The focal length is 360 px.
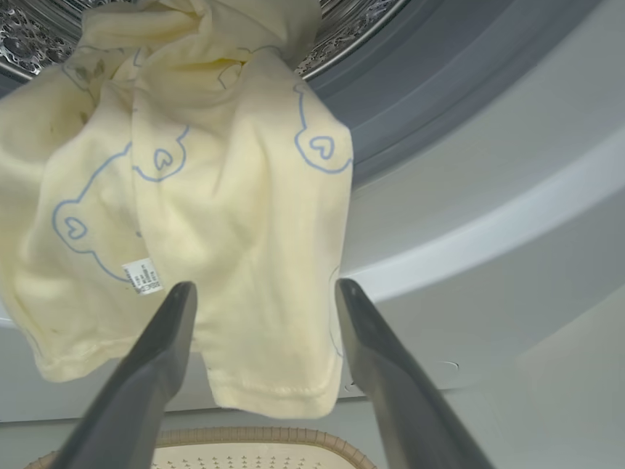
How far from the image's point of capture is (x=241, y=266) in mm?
127

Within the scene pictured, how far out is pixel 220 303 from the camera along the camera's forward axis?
0.428 ft

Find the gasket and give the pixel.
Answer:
(425, 75)

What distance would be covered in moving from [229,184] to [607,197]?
0.16 metres

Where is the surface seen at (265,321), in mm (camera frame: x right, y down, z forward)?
(-17, 32, 128)

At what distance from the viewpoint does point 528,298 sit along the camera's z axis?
0.23 metres

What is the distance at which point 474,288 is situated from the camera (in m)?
0.21

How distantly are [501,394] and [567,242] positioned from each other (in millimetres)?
383

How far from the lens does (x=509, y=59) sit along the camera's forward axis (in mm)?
120

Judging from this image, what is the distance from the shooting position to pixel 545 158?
15.8cm

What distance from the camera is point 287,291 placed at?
0.12 meters

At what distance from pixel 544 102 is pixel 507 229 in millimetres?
61

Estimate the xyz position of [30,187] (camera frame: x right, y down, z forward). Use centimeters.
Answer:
(-10.6, -1.8, 12.0)

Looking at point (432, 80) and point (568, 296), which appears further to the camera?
point (568, 296)

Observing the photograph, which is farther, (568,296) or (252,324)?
(568,296)

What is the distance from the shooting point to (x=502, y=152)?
6.09 inches

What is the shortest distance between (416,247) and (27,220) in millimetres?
179
